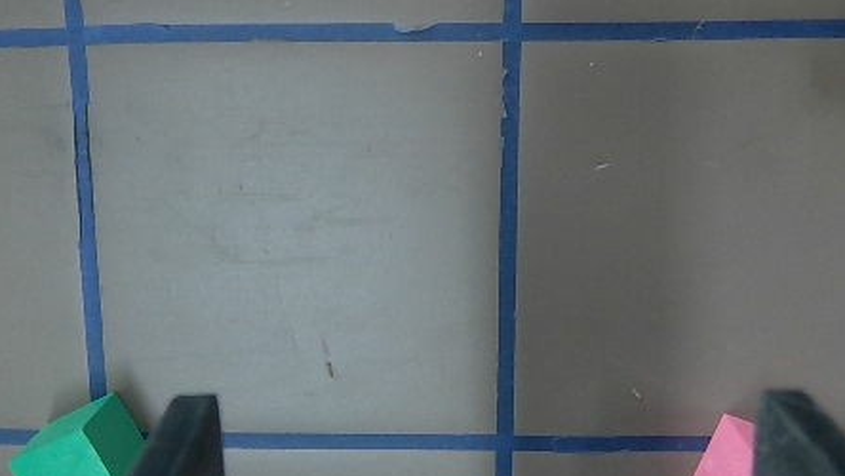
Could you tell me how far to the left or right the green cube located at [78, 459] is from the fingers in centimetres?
20.3 left

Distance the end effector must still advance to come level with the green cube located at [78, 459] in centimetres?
28.7

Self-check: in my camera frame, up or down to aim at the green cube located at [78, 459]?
down

